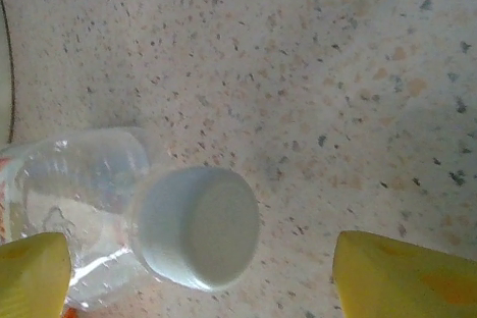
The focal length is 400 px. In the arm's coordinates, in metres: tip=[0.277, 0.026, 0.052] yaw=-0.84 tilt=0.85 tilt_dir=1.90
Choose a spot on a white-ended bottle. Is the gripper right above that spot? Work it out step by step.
White-ended bottle: at (138, 217)
Where the gripper would land: (211, 246)
Error right in the image ≈ -0.022 m
Error up in the image ≈ 0.002 m
Image right, in the arm's axes = (cos(yaw), sin(yaw)) = (cos(-0.84), sin(-0.84)) = (0.667, -0.745)
Image up, in the arm's axes = (-sin(yaw), cos(yaw)) = (0.745, 0.667)
Move = error right × image right + error up × image up = -0.022 × (0.667, -0.745) + 0.002 × (0.745, 0.667) = (-0.013, 0.018) m
New position = tip + move = (0.277, 0.026) + (-0.013, 0.018) = (0.264, 0.044) m
Length of the move = √((-0.013)² + 0.018²) = 0.022 m
Lined up (within 0.02 m)? 0.022 ≥ 0.02, so no
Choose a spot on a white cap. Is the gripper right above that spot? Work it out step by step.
White cap: at (197, 219)
Where the gripper would land: (211, 246)
Error right in the image ≈ -0.004 m
Error up in the image ≈ 0.006 m
Image right, in the arm's axes = (cos(yaw), sin(yaw)) = (cos(-0.84), sin(-0.84)) = (0.667, -0.745)
Image up, in the arm's axes = (-sin(yaw), cos(yaw)) = (0.745, 0.667)
Move = error right × image right + error up × image up = -0.004 × (0.667, -0.745) + 0.006 × (0.745, 0.667) = (0.002, 0.007) m
New position = tip + move = (0.277, 0.026) + (0.002, 0.007) = (0.279, 0.033) m
Length of the move = √(0.002² + 0.007²) = 0.007 m
Lined up (within 0.02 m)? 0.007 < 0.02, so yes
